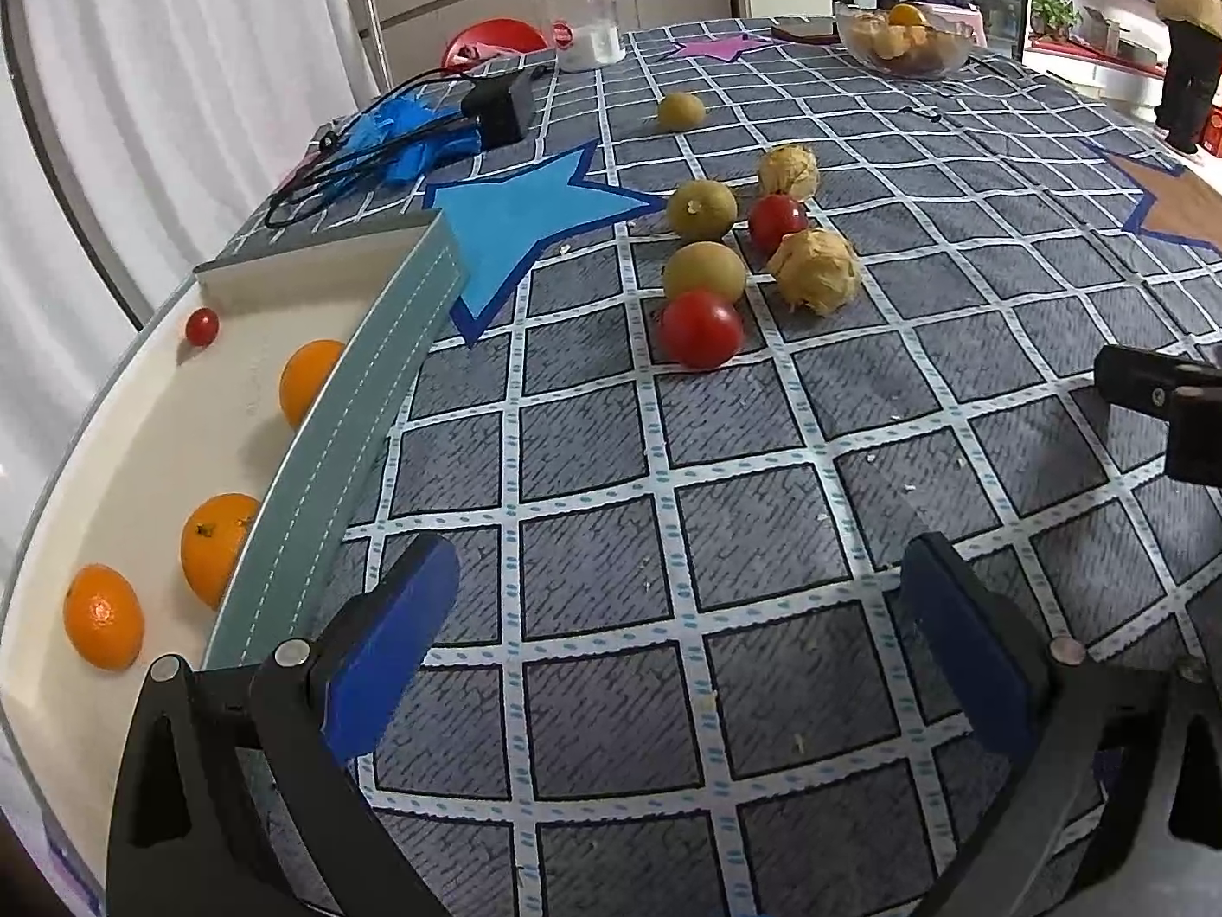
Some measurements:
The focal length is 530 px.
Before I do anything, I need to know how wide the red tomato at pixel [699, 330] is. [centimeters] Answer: 2.4
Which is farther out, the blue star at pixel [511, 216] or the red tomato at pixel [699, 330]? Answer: blue star
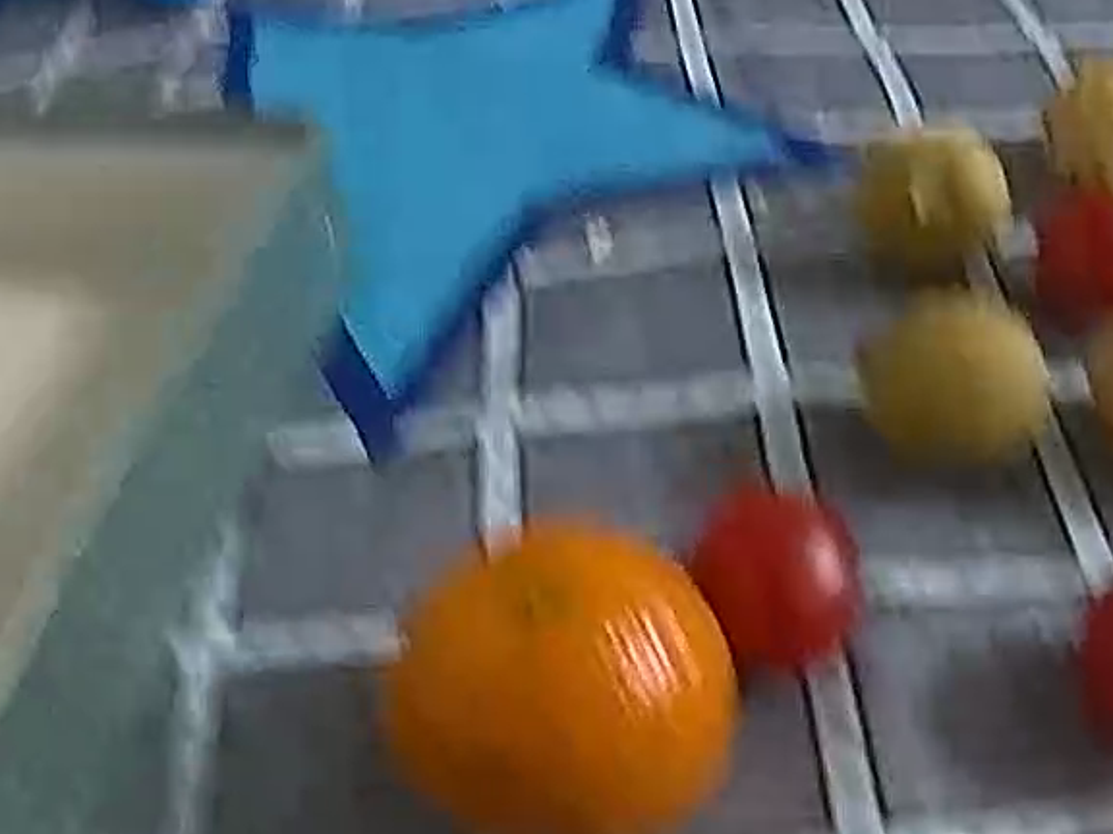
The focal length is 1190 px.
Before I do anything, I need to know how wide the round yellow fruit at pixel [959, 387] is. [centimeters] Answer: 2.7
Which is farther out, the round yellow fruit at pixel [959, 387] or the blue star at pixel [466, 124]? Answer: blue star
